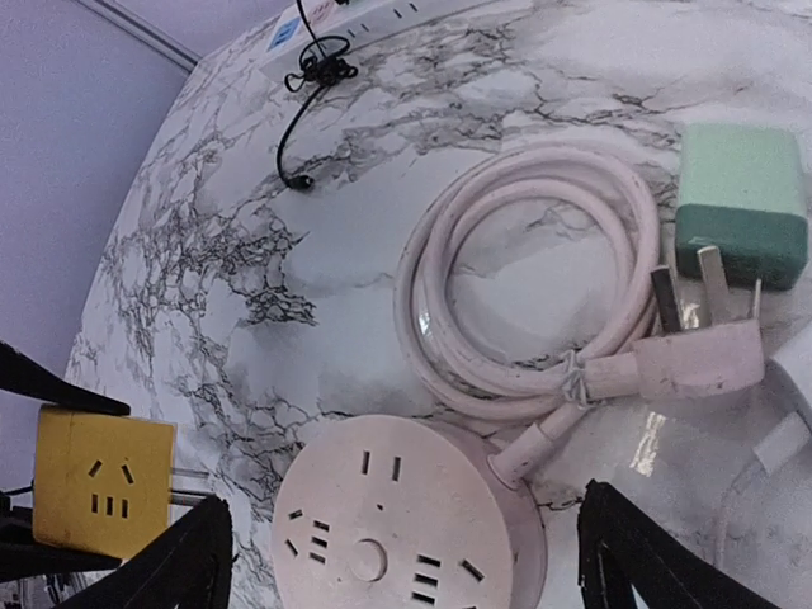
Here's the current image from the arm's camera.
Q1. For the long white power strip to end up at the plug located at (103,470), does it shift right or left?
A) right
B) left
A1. B)

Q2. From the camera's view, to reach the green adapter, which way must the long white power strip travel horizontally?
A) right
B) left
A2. A)

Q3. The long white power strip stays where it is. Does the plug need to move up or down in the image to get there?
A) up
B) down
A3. A)

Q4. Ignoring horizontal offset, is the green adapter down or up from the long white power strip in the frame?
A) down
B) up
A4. A)

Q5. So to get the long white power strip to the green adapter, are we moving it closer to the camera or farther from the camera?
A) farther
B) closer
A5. B)

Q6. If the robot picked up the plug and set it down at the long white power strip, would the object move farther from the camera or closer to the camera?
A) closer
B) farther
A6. B)

